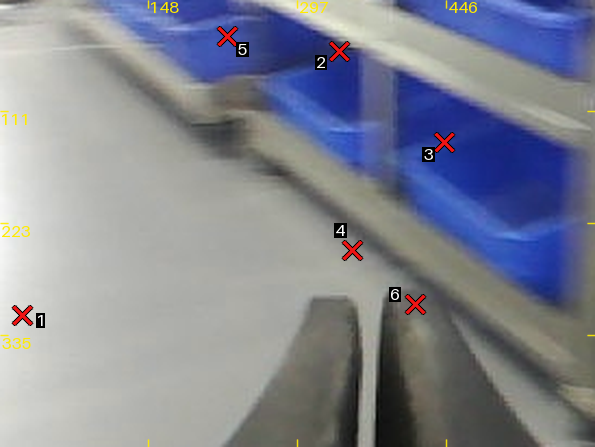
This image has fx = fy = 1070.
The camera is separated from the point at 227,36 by 2.97 metres.
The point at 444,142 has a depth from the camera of 2.17 metres.
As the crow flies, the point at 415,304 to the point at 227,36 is 2.91 metres.
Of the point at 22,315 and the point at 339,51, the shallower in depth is the point at 22,315.
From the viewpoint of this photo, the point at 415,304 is 0.12 metres away.
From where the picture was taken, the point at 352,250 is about 2.14 metres away.
